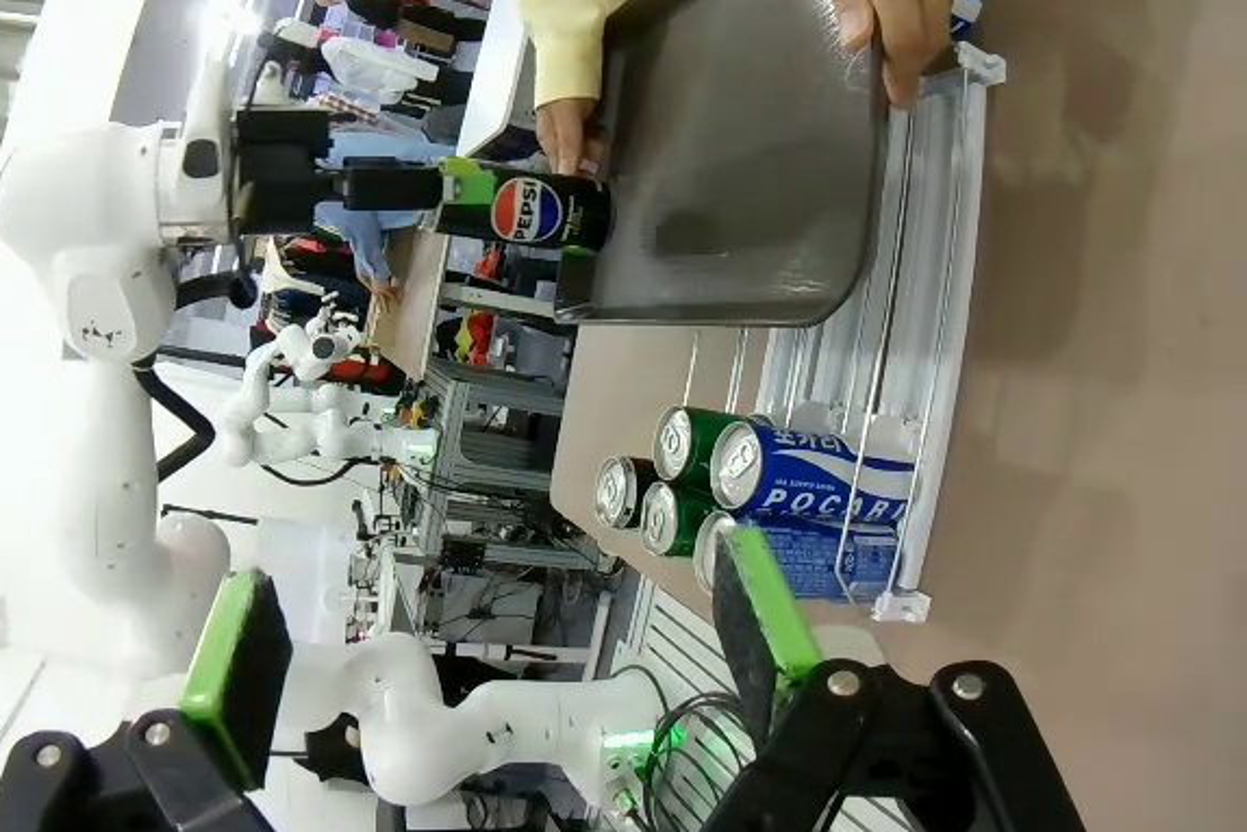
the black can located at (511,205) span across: 5.1 centimeters
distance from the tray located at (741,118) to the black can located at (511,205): 16.7 centimeters
